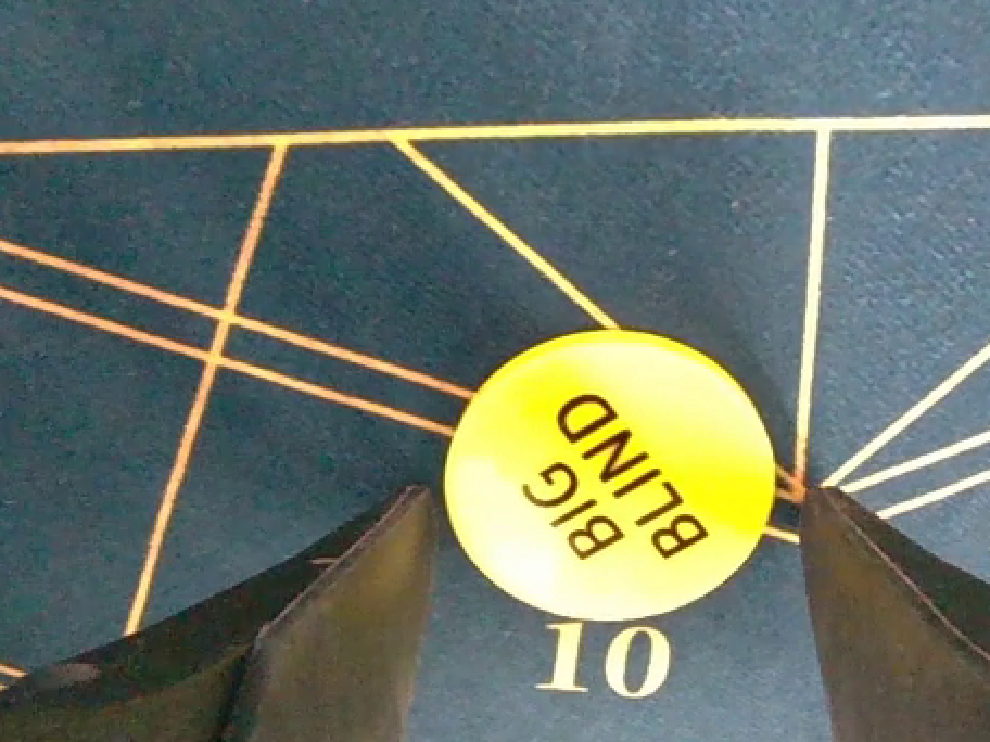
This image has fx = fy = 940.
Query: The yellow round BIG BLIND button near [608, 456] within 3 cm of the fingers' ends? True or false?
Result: true
